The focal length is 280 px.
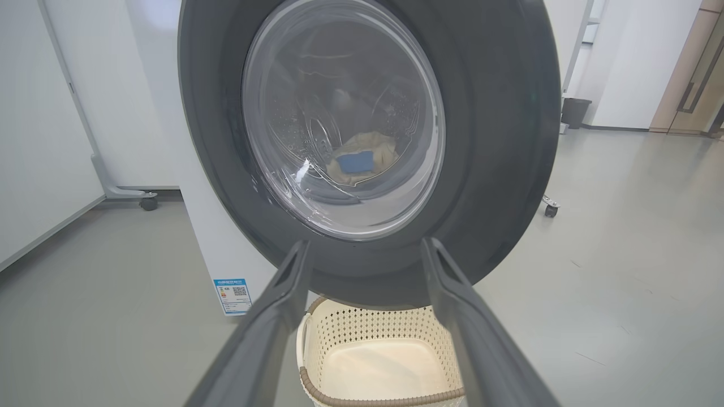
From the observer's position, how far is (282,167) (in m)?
0.47

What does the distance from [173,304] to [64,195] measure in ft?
2.17

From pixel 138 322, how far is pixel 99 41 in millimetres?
921

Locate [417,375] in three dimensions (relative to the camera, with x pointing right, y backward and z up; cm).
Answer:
(10.8, -53.6, -30.9)

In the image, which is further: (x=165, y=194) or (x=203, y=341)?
(x=165, y=194)

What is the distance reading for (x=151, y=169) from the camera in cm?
107.2

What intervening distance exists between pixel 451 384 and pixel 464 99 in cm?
48.9

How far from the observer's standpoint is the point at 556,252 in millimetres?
937

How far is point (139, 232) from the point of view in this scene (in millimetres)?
970

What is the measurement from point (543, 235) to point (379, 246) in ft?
3.07

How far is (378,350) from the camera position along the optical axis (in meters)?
0.58

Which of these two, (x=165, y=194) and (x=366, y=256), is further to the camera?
(x=165, y=194)

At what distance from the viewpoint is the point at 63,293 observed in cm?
69.4

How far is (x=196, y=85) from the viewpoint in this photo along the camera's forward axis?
14.58 inches

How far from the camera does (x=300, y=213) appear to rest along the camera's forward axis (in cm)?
45.7

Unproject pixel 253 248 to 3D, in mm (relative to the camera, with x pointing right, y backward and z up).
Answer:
(-214, -537, -60)

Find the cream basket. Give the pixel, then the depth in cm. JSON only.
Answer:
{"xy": [373, 327], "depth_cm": 58.1}

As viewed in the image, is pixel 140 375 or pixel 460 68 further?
pixel 140 375
